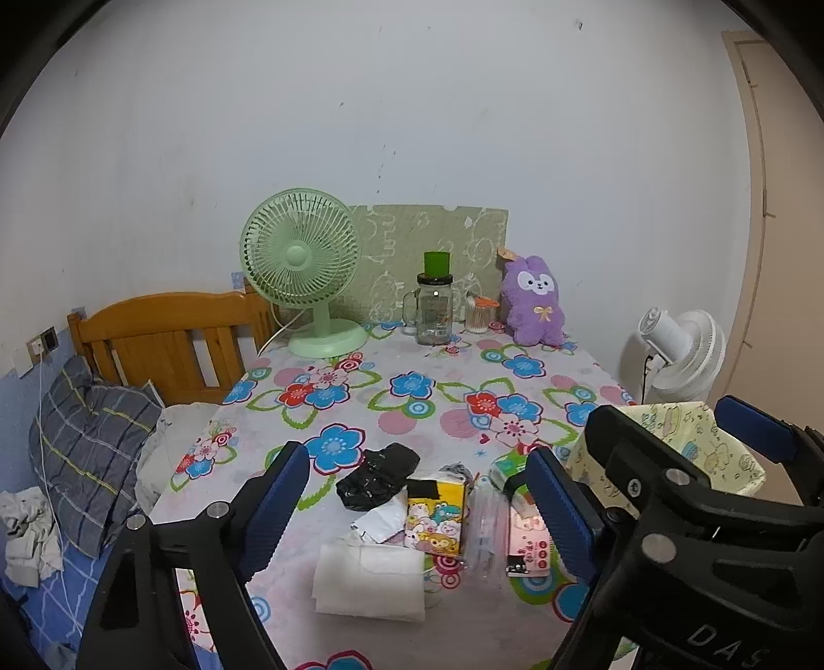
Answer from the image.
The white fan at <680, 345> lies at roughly 62.5 cm from the camera.
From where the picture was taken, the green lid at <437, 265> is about 58.9 cm away.
